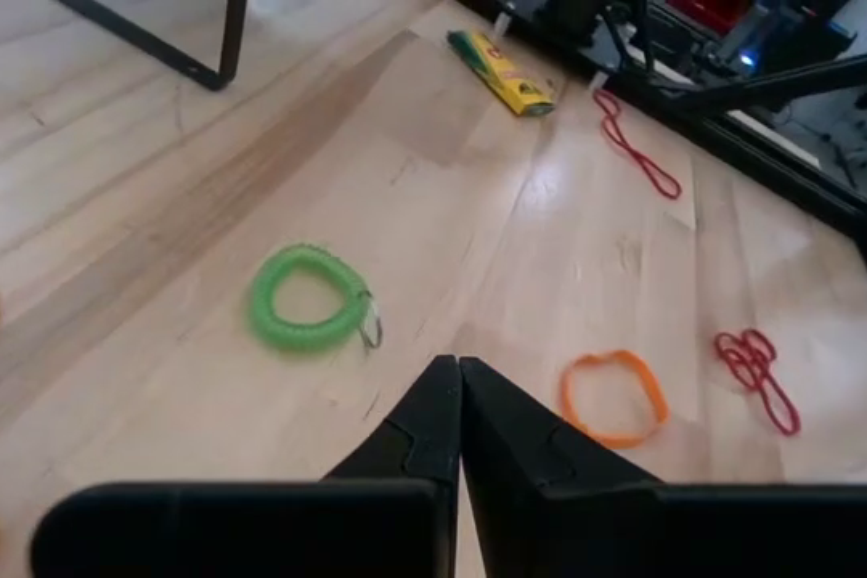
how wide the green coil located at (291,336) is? Around 46 mm across.
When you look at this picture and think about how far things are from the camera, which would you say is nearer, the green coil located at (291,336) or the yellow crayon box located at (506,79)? The green coil is closer.
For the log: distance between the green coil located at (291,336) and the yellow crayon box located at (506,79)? Estimated: 296 mm.
